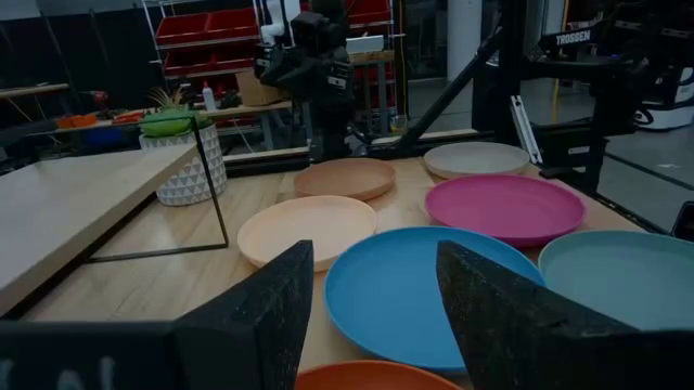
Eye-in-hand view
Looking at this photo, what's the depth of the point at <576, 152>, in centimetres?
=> 76.5
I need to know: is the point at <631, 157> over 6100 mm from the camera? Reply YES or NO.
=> NO
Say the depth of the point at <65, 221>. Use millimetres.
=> 234
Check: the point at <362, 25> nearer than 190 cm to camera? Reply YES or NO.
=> NO
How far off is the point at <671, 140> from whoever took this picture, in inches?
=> 119.5
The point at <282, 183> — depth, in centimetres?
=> 69.4
